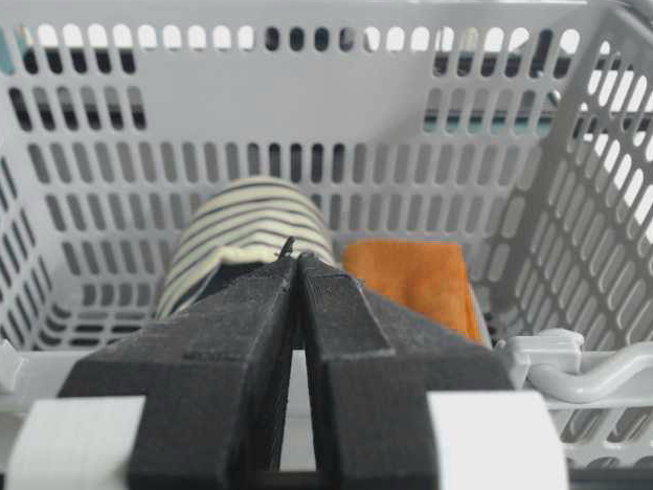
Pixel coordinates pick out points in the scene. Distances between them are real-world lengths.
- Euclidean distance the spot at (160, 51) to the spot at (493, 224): 0.29 m
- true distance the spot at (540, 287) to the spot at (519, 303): 0.04 m
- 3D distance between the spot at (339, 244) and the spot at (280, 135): 0.11 m
